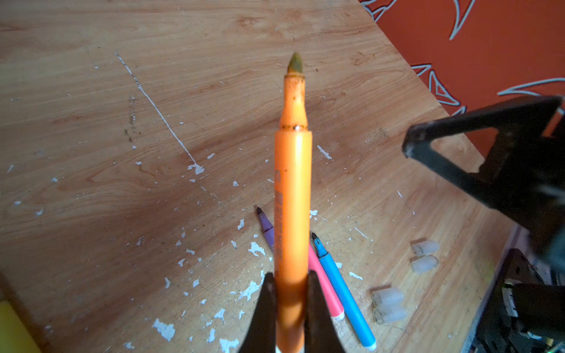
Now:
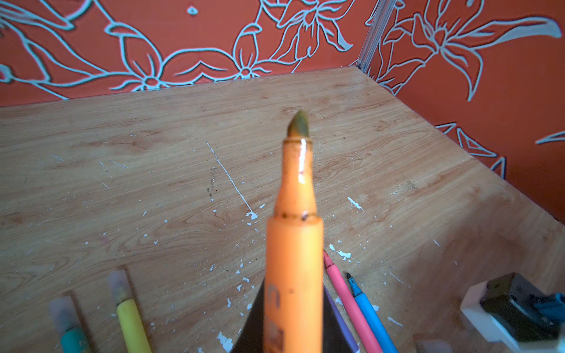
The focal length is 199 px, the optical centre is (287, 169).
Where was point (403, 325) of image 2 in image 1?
[362, 278]
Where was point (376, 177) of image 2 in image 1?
[349, 122]
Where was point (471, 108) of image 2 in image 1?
[450, 49]
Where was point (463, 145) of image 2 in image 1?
[432, 90]
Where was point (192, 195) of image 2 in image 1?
[100, 139]
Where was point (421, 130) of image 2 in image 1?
[398, 70]
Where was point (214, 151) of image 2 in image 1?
[133, 71]
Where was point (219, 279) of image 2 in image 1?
[152, 255]
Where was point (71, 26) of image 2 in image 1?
out of view
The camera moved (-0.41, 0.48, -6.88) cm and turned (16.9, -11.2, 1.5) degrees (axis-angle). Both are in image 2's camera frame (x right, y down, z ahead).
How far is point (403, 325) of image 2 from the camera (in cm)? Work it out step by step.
Same point in image 1: (362, 278)
Lens distortion: small, but non-square pixels can throw off triangulation
Estimated depth ~ 24.3 cm
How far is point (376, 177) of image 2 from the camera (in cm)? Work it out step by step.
Same point in image 1: (349, 122)
Lens distortion: small
With the camera's turn undone = (349, 122) rotated by (-16.9, 11.2, -1.5) degrees = (392, 178)
Disparity in x = 392 - 376 = 16 px
Pixels from centre = 392 - 287 = 105 px
Depth = (focal length * move right - pixels from centre * move ahead) / disparity = (199 * (-0.41) - 105 * (-6.88)) / 16 = (-81.59 - (-722.4)) / 16 = 640.81 / 16 = 40.1 cm
